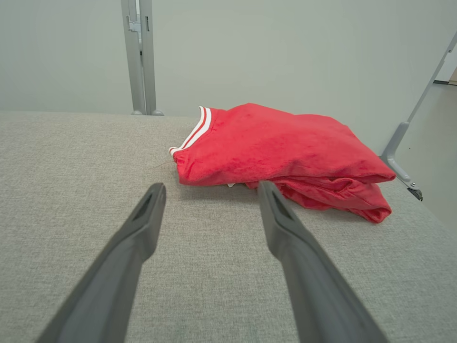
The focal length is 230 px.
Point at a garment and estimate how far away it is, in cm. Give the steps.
Location: (251, 143)
Edges: (187, 136), (394, 178)
Apparent size = √((394 - 187)² + (178 - 136)²) = 211 px
Actual size ≈ 21.5 cm
Depth = focal length · actual size / apparent size = 230 · 21.5 / 211 = 23.4 cm
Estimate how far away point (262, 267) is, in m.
0.195
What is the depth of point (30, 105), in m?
0.633
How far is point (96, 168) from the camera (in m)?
0.274
